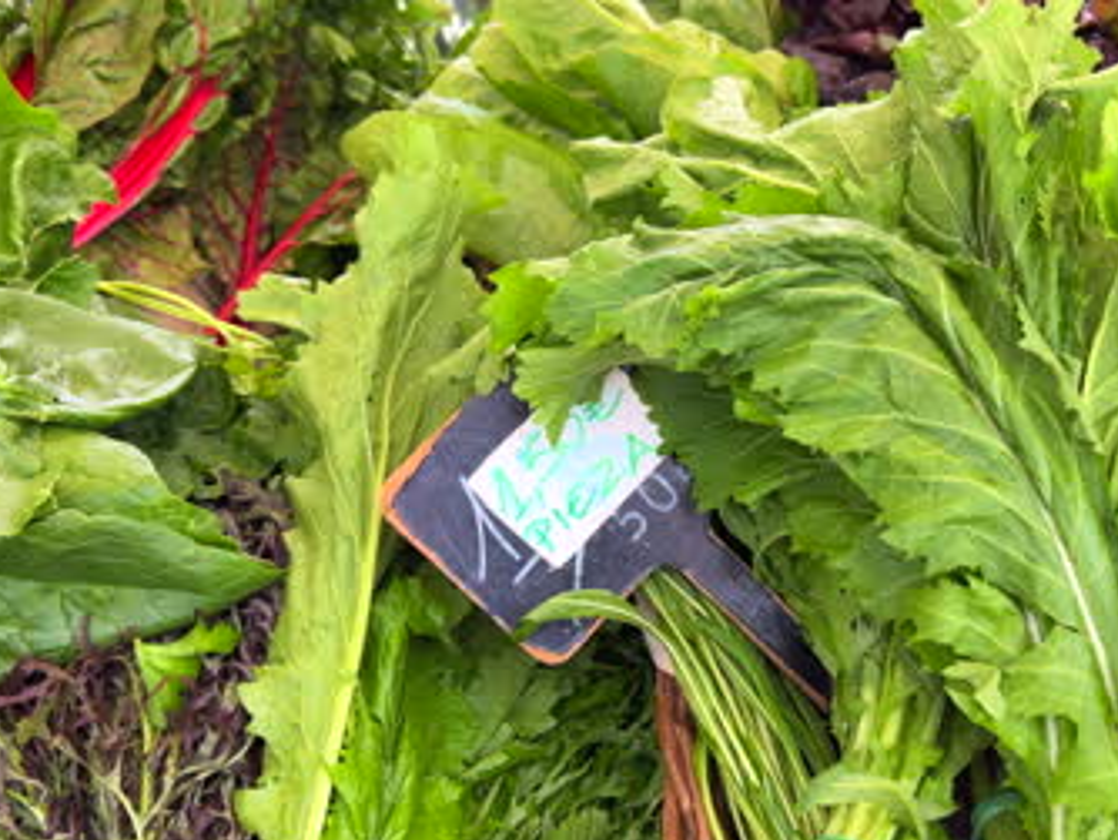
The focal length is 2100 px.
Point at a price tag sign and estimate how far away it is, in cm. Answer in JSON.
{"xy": [574, 520], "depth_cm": 95.3}
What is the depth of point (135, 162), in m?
1.230
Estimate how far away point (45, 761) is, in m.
0.917
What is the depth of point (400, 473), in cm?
95.1
